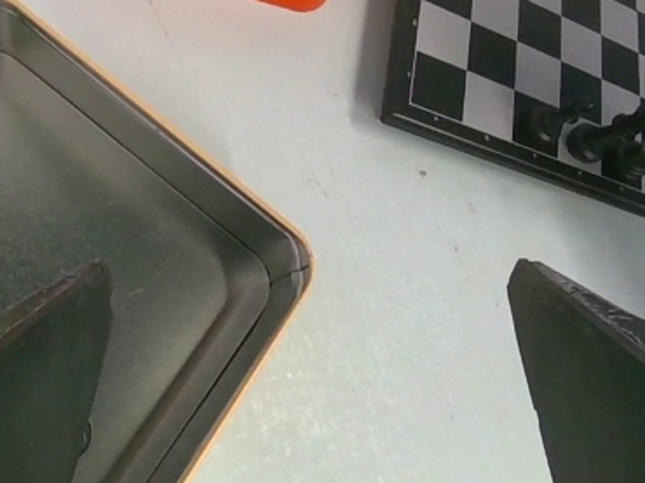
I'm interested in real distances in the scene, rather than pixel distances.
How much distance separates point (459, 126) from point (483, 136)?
17 millimetres

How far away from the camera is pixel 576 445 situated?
0.375 ft

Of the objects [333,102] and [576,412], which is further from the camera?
[333,102]

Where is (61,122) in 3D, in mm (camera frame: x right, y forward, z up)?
(-119, 304, 54)

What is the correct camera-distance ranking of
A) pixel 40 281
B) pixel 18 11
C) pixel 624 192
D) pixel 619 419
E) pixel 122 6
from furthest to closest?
pixel 624 192 > pixel 122 6 > pixel 40 281 > pixel 18 11 > pixel 619 419

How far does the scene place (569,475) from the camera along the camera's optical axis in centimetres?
11.8

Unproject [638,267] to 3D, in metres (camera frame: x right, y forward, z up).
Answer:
(0.209, 0.452, -0.017)

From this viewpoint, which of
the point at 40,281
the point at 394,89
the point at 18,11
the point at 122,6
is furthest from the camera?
the point at 394,89

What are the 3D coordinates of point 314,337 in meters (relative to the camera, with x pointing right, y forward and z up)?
(-0.004, 0.344, -0.047)

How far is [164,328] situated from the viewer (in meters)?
0.308

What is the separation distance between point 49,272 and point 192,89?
11.6cm

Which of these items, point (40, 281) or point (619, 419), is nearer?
point (619, 419)

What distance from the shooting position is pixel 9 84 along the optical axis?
0.298 m

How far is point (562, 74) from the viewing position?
43.2 cm

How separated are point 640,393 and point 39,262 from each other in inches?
10.18

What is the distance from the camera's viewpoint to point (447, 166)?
0.402 meters

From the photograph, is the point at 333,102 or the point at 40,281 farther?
the point at 333,102

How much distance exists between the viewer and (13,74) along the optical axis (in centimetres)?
29.8

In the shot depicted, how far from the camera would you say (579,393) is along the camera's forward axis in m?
0.111

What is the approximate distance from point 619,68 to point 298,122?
0.242 m

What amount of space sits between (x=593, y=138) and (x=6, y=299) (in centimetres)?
33.5

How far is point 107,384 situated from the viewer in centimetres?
29.4

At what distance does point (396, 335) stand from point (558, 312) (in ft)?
0.813
